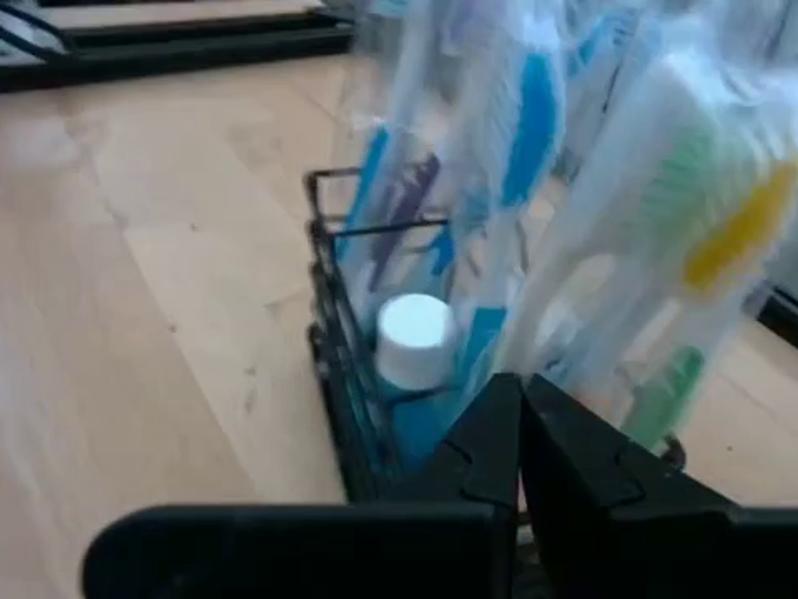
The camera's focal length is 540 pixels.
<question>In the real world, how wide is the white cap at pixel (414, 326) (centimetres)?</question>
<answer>2.2 centimetres</answer>
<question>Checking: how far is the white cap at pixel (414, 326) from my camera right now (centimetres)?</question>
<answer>15.4 centimetres</answer>
